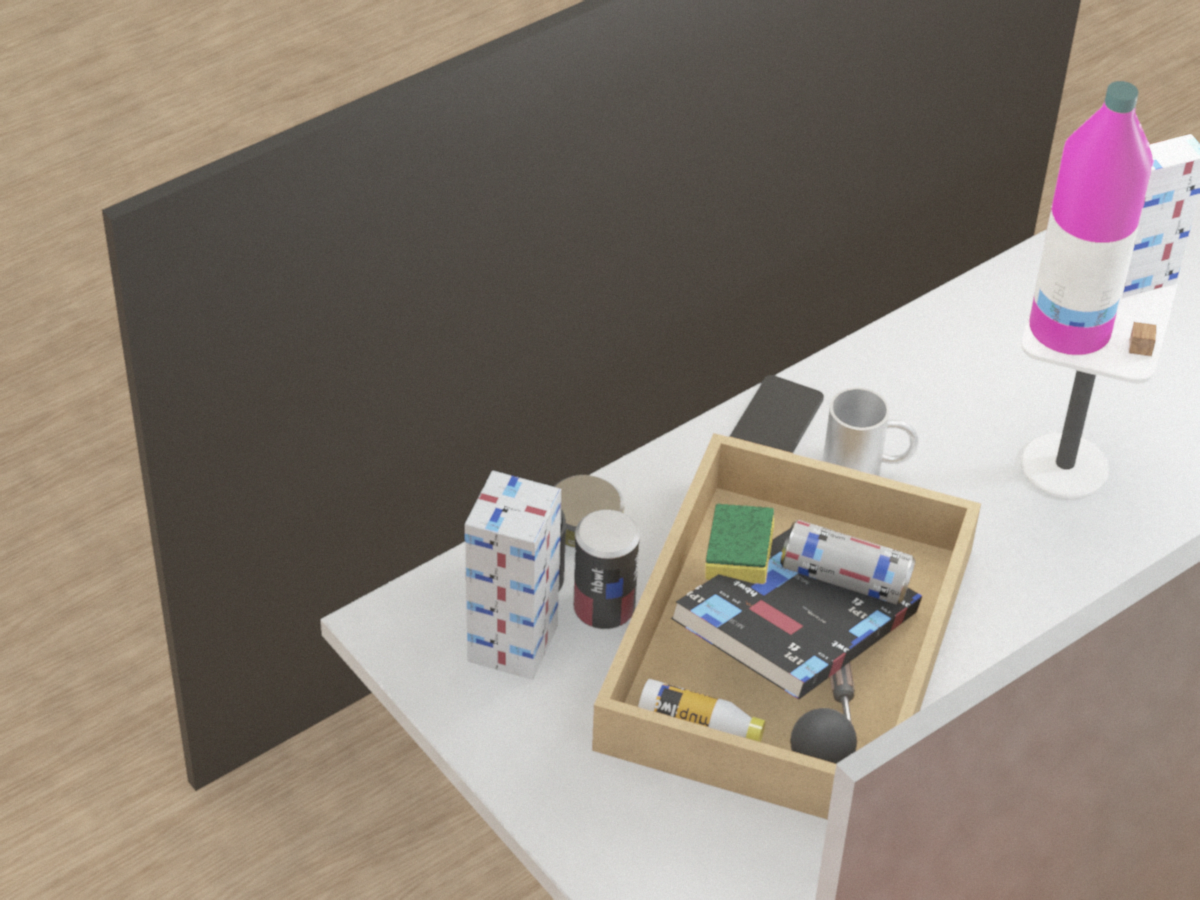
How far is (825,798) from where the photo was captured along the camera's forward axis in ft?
8.128

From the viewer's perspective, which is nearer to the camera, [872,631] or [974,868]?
[974,868]

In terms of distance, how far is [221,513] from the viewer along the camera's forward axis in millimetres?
3026

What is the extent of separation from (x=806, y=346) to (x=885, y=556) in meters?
1.042

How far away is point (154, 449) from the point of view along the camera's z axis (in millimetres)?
2881

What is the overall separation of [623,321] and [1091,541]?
0.788 meters

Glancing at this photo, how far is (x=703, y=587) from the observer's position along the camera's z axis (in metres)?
2.597

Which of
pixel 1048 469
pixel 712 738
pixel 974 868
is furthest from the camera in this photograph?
pixel 1048 469

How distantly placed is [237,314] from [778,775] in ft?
2.714

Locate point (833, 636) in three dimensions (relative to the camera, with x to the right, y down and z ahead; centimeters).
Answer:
(23.8, 19.0, 257.6)

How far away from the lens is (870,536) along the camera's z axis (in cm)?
275.9

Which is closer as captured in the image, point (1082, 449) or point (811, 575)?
point (811, 575)

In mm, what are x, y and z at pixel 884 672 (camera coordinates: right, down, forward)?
(296, 231, 2628)

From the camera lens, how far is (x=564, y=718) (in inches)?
101.52

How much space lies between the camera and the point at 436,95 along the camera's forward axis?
111.00 inches

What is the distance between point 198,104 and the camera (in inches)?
170.80

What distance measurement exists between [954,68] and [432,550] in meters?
0.962
